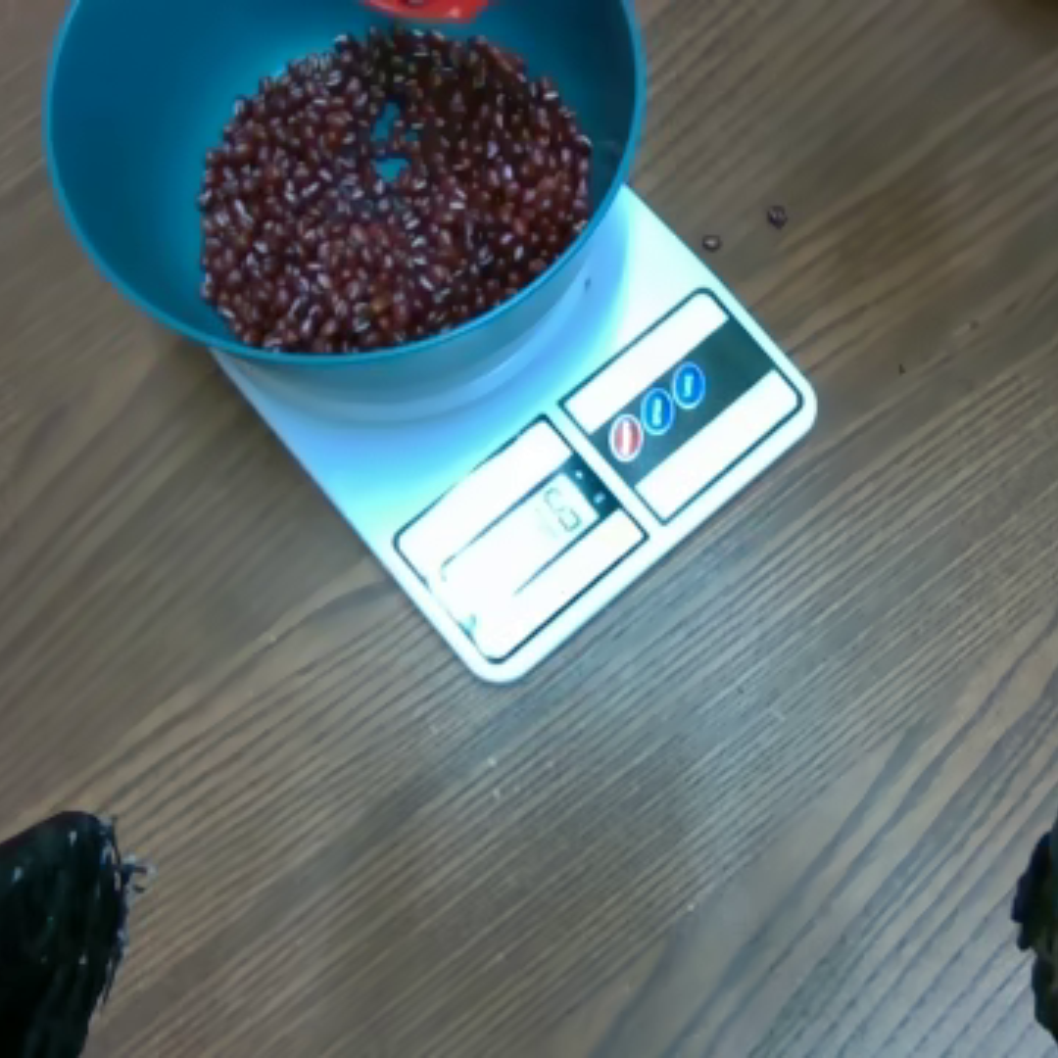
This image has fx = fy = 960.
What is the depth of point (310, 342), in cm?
30.0
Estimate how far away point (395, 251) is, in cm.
30.5
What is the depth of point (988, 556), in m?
0.34
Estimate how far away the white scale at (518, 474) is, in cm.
33.8
